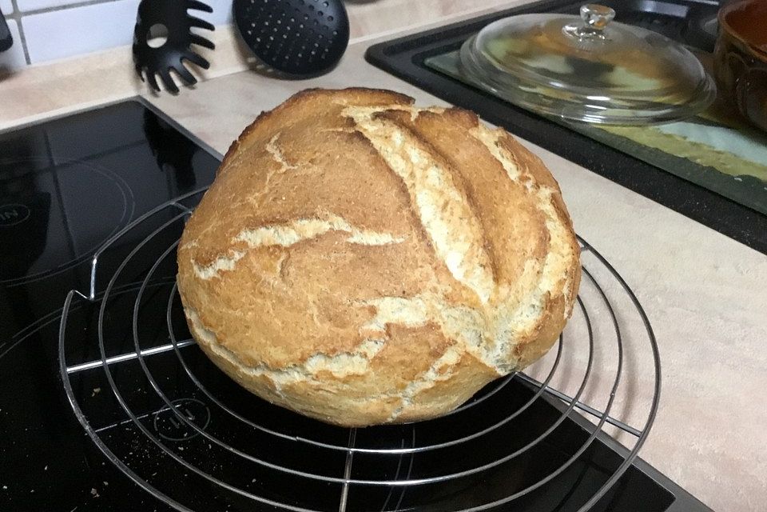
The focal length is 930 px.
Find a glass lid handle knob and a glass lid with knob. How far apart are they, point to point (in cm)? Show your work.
Glass lid handle knob: at (591, 22), depth ≈ 79.7 cm
Glass lid with knob: at (587, 69), depth ≈ 77.3 cm
Offset across the image ≈ 4.5 cm
Depth offset = 79.7 − 77.3 = 2.4 cm
Total distance = √(offset across the image² + depth offset²) = √(4.5² + 2.4²) = 5.1 cm
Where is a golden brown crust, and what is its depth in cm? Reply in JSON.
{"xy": [376, 258], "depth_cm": 50.0}
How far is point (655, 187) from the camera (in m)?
0.684
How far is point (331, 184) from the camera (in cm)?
51.5
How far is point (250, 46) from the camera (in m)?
0.789
